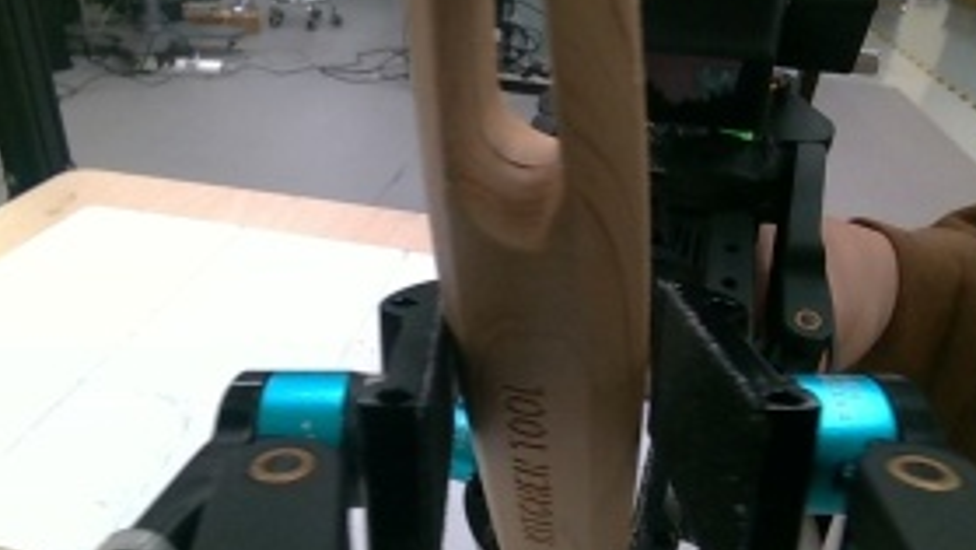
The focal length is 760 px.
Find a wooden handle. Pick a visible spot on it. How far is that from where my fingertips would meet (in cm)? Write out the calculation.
Where the fingertips would meet: pixel (548, 358), depth ≈ 11.4 cm
Wooden handle: pixel (536, 197), depth ≈ 8.0 cm
Forward = object depth - fingertip depth = 8.0 - 11.4 = -3.4 cm
Right of the fingertips ≈ -0.4 cm
Down from the fingertips ≈ -1.9 cm
Distance = sqrt(forward^2 + right^2 + down^2) = sqrt((-3.4)^2 + (-0.4)^2 + (-1.9)^2) = 3.9 cm
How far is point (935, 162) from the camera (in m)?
2.731
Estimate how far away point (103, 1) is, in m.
3.306
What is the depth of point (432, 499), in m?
0.080
